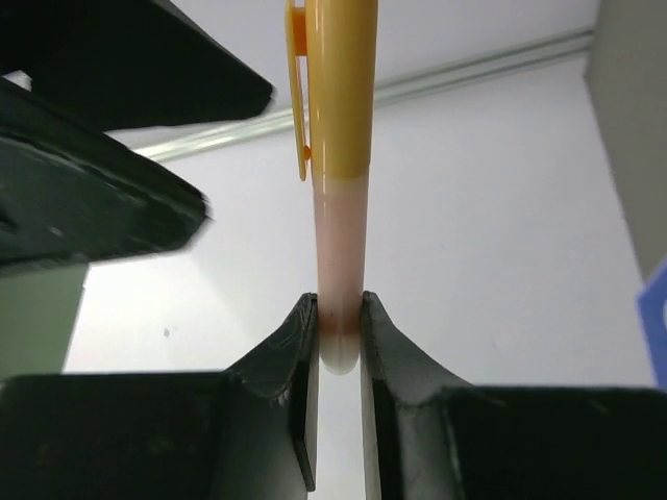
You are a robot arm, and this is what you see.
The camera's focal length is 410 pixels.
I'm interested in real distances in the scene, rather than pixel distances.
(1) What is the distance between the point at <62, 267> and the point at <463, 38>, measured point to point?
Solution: 0.663 m
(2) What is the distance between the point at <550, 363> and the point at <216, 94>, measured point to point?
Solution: 0.493 m
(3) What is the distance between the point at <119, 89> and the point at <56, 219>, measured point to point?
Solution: 0.100 m
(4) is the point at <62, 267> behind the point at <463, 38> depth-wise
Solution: No
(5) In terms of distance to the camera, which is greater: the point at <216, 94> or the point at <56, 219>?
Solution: The point at <216, 94>
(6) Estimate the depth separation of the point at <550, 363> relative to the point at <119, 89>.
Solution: 0.338 m
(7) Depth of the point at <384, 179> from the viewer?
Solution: 0.661 m
